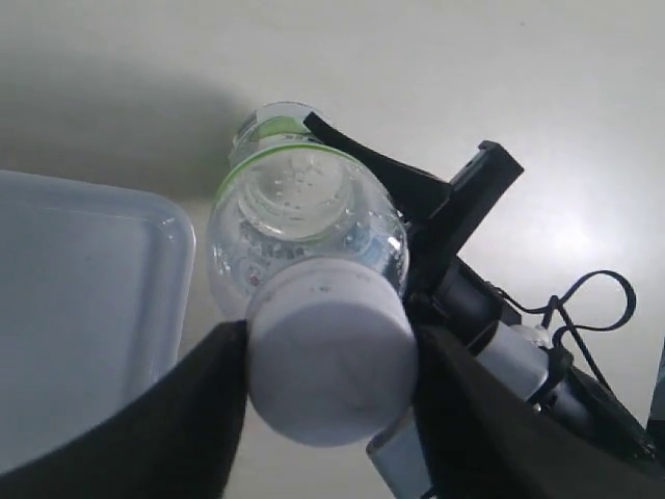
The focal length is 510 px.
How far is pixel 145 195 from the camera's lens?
291mm

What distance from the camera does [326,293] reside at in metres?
0.107

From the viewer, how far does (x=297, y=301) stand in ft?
0.347

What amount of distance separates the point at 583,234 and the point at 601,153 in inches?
3.37

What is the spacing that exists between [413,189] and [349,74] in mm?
147

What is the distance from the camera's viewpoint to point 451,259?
0.245 metres

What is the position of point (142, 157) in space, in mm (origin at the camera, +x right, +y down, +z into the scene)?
(-105, -39, 288)

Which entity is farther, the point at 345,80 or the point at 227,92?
the point at 345,80

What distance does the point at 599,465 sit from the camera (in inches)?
2.65

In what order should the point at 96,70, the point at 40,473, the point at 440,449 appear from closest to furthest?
the point at 40,473 < the point at 440,449 < the point at 96,70

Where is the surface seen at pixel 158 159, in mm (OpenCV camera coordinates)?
(-98, -38, 292)

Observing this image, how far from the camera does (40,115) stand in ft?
0.852

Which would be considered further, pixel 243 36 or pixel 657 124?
pixel 657 124

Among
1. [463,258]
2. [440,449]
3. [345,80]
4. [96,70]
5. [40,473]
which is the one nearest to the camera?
[40,473]

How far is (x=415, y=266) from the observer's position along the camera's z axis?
247 millimetres

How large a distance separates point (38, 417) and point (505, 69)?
0.424 meters

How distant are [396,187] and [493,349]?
9.3cm

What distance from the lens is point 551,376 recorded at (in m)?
0.186

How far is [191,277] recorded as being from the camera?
0.317m

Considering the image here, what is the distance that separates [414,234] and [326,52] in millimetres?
159

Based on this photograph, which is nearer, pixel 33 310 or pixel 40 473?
pixel 40 473

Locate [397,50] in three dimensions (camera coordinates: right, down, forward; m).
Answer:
(0.050, -0.131, 0.383)
